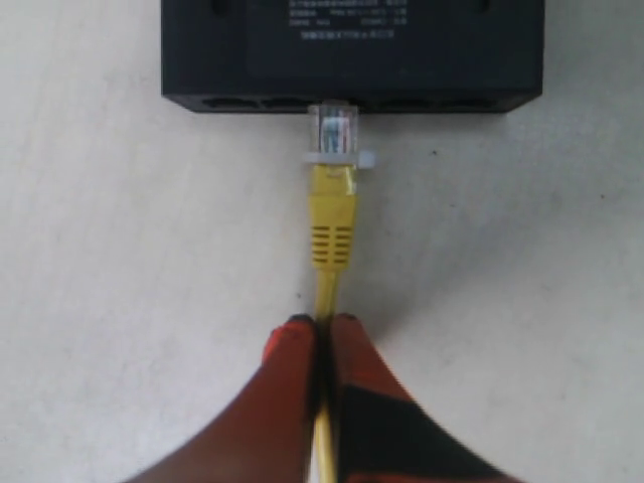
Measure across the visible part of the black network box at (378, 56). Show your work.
Actual span ≈ 7.9 cm
Edge pixels: (162, 56), (542, 56)
Span in pixels = 542 - 162 = 380 px
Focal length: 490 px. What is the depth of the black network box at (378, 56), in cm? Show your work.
Depth = focal length × actual span / span in pixels = 490 × 7.9 / 380 = 10.2 cm
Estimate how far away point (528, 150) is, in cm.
12.6
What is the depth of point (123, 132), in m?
0.13
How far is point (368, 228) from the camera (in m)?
0.13
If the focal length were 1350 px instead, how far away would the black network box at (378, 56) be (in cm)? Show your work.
Depth = focal length × actual span / span in pixels = 1350 × 7.9 / 380 = 28.1 cm
